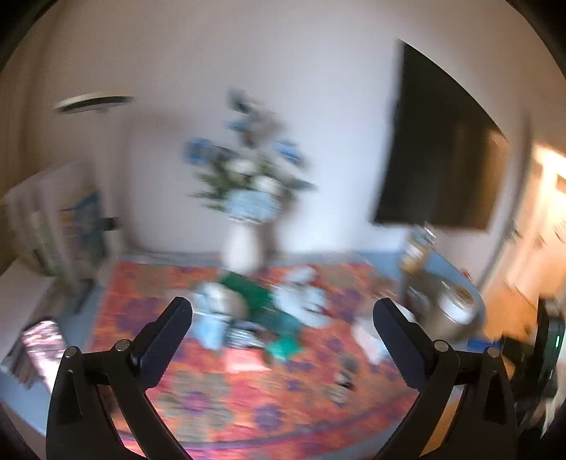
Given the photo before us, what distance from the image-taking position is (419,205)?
58.0 centimetres

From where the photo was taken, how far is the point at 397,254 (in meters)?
0.753

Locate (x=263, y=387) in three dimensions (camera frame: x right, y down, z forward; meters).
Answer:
(-0.028, 0.242, 0.289)

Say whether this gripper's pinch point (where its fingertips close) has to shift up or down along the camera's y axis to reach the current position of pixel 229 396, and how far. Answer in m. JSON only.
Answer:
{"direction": "down", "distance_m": 0.214}

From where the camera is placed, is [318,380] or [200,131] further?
[200,131]

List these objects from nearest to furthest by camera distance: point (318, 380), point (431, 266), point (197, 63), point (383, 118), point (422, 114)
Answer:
point (318, 380), point (197, 63), point (422, 114), point (383, 118), point (431, 266)

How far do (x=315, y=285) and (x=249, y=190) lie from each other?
0.287 m

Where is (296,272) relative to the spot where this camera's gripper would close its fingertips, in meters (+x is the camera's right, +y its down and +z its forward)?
(0.035, 0.045, 0.356)

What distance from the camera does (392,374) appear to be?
302 millimetres

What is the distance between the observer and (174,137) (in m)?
0.432

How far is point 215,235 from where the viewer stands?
1.880 ft

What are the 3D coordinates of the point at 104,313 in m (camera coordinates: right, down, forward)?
(-0.372, 0.162, 0.326)

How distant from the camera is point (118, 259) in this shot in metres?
0.449

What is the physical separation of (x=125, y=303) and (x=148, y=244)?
0.671ft

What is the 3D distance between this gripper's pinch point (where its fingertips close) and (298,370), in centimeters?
27.5

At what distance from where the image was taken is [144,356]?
0.187ft

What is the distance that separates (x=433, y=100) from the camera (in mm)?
427

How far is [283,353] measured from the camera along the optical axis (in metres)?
0.335

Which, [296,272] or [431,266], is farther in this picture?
[431,266]

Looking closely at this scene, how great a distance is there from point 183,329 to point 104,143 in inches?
22.36

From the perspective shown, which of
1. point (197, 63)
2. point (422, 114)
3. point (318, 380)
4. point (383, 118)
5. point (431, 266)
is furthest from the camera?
point (431, 266)

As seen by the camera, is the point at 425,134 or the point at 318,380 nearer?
the point at 318,380

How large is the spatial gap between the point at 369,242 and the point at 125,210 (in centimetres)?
76.7

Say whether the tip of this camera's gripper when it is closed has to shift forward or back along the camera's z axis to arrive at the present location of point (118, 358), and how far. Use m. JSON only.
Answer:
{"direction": "back", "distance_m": 0.080}

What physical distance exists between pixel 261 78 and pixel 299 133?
0.170 meters

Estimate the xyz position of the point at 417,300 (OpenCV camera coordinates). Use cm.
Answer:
(35.1, 16.4, 46.4)

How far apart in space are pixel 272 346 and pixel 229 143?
44.2 cm
